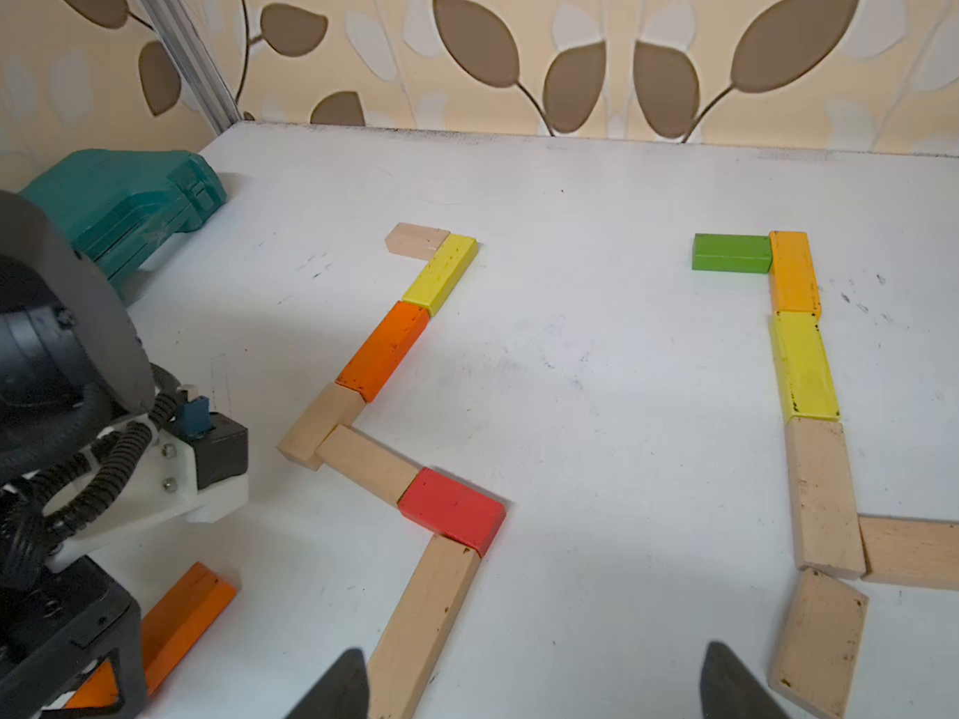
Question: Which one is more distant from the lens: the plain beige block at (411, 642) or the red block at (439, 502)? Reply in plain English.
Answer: My answer is the red block.

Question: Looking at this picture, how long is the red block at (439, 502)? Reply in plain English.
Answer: I'd put the red block at (439, 502) at 6.4 centimetres.

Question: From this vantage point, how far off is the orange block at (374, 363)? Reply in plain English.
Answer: Estimated at 37.5 centimetres.

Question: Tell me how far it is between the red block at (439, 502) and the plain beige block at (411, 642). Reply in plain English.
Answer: About 7.7 centimetres.

